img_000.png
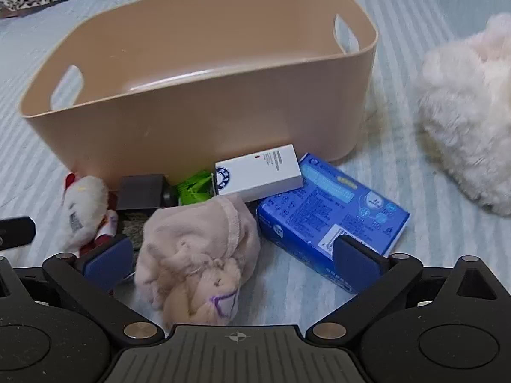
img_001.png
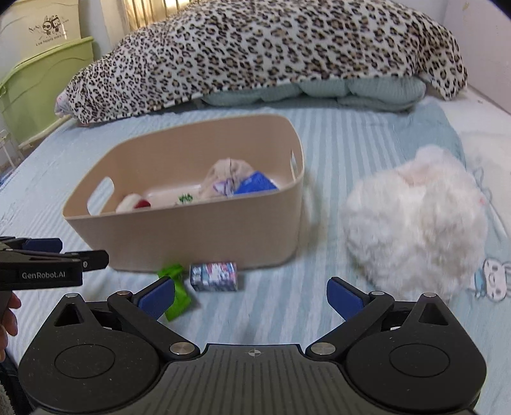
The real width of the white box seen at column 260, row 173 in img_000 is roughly 3.4 cm.
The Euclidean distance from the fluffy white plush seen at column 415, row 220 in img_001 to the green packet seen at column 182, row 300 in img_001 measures 24.3 cm.
